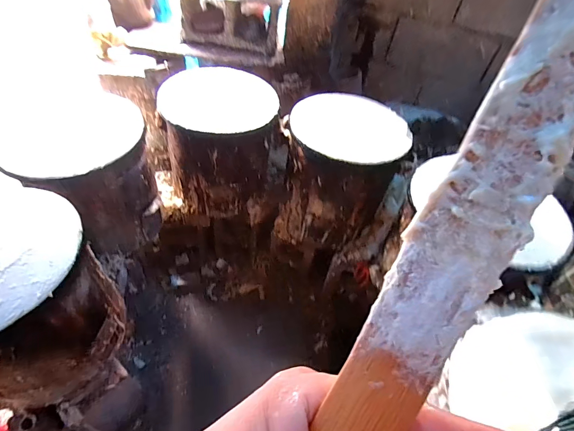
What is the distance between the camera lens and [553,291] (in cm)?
114.4

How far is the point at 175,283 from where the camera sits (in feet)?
4.869

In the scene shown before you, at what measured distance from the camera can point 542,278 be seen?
1.205 meters

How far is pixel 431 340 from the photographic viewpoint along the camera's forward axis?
10.5 cm

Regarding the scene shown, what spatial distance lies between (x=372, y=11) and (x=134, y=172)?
1.131 m

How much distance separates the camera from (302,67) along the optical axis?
1.411 metres

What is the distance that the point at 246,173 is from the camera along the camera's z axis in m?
1.142

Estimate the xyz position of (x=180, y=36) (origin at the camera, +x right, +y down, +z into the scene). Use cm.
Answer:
(-43.8, -72.8, 134.8)

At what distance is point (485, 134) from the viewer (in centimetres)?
10.9

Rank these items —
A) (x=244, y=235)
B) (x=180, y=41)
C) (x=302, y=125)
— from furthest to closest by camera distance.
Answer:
(x=244, y=235) > (x=180, y=41) > (x=302, y=125)

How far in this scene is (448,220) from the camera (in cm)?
10.8

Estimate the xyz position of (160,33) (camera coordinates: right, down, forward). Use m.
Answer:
(-0.516, -0.738, 1.338)

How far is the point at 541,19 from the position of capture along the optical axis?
0.109 meters

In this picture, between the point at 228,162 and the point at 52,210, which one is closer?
the point at 52,210

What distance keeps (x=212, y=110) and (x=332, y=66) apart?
61.5 centimetres

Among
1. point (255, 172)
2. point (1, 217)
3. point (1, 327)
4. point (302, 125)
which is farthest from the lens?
point (255, 172)

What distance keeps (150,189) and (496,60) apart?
1.357 meters

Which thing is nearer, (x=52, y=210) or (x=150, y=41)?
(x=52, y=210)

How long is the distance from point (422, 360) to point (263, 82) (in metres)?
1.200

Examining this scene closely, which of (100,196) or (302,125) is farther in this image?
(302,125)

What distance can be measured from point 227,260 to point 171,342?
431mm

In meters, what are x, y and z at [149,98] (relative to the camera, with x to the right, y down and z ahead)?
(-0.540, -0.455, 1.285)
